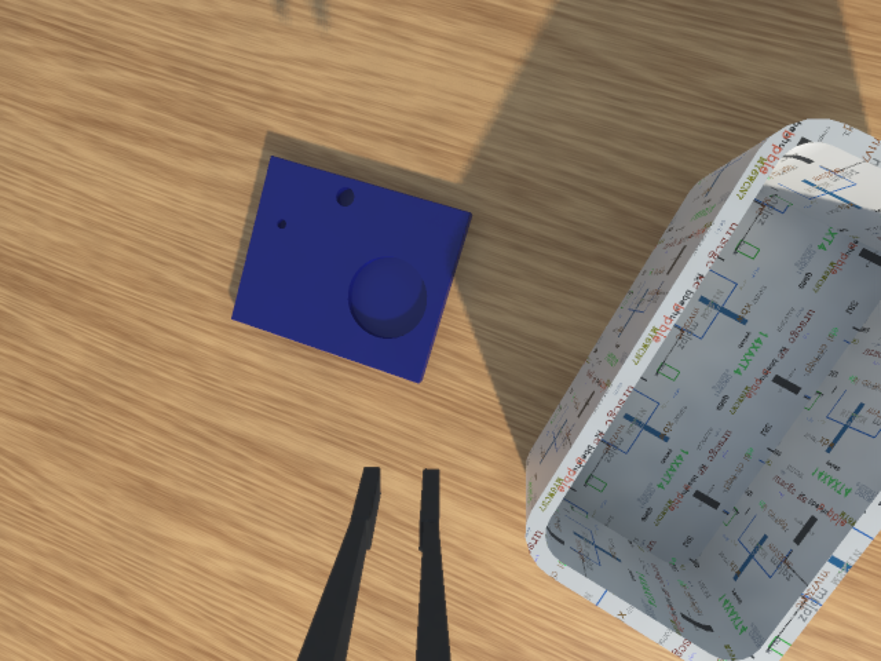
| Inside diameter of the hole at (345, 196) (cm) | 1 |
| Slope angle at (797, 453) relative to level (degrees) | 90 |
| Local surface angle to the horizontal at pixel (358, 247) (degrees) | 0 |
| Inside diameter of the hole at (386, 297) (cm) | 4 |
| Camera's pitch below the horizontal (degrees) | 79 |
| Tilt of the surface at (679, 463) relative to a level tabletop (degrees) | 0 |
